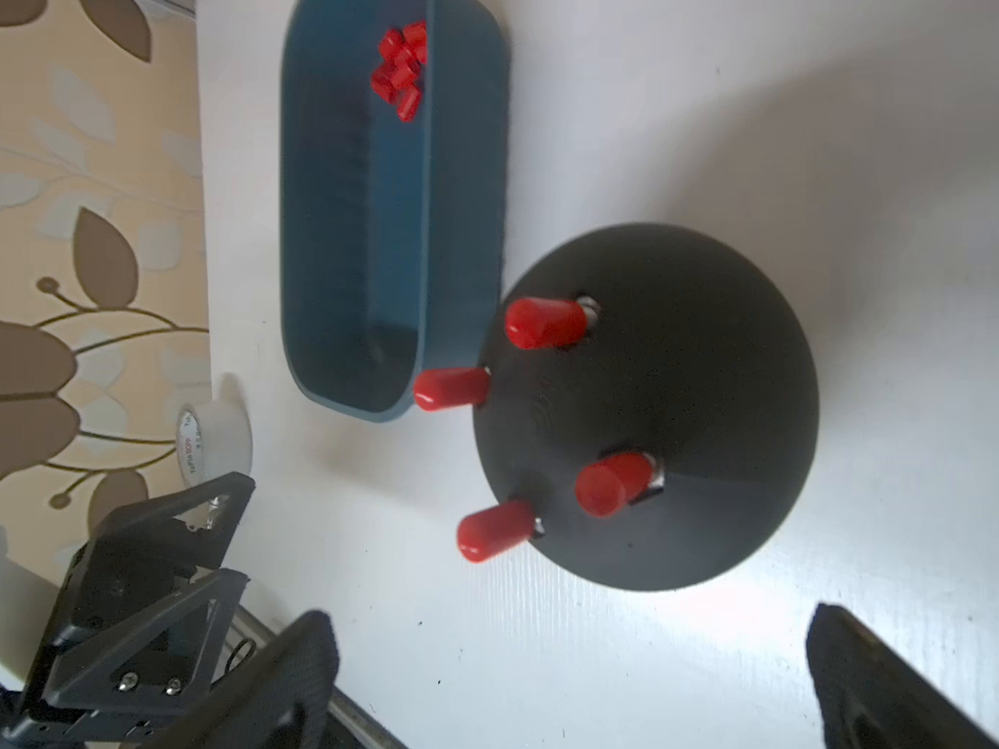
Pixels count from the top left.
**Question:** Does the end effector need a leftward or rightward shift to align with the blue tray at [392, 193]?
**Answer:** Left

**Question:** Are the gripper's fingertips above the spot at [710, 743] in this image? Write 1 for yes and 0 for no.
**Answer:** 1

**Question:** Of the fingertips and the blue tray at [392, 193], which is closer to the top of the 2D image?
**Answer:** The blue tray at [392, 193]

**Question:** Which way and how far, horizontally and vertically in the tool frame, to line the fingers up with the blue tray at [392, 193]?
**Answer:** Left: 136mm / up: 33mm

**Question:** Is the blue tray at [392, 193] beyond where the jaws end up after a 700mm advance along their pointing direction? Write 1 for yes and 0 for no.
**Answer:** 0

